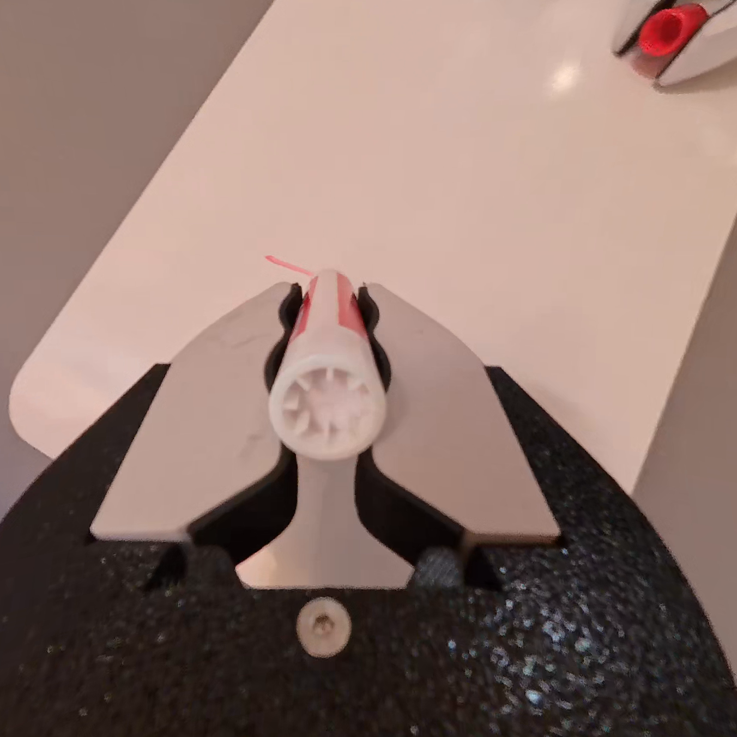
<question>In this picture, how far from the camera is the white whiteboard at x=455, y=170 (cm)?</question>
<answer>Approximately 19.0 centimetres</answer>
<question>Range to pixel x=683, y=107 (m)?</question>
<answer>Approximately 0.198 metres</answer>
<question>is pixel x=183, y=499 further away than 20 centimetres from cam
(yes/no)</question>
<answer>No</answer>
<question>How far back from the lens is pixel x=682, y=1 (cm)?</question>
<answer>Approximately 20.6 centimetres</answer>
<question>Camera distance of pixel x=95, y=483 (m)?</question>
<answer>Approximately 0.067 metres</answer>
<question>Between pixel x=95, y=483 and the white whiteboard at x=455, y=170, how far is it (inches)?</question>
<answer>Approximately 7.1 inches</answer>
